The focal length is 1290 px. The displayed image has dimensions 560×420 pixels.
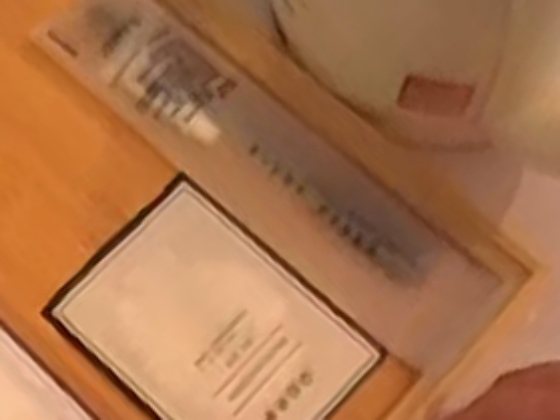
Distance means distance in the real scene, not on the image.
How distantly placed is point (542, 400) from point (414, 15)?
0.179 meters

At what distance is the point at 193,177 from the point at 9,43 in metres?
0.097

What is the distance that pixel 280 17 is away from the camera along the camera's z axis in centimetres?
51.5

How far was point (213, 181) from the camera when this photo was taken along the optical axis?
1.653 ft

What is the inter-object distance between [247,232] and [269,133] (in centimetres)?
4.1

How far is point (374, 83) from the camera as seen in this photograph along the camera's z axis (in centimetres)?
51.6

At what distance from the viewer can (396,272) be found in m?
0.495

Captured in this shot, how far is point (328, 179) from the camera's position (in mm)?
507

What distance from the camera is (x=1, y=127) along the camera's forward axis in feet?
1.707

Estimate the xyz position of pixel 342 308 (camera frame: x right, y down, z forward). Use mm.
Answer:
(24, 38, 492)

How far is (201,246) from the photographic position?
49.6cm

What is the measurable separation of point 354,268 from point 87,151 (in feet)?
0.383

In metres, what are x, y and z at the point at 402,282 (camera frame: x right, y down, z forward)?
(0.047, 0.028, 0.494)

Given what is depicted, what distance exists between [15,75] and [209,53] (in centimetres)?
8.0

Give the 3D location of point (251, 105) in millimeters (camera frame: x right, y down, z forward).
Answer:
(-11, -42, 512)

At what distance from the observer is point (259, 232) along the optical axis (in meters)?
0.499

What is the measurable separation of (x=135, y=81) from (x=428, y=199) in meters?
0.126

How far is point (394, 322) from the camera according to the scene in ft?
1.602
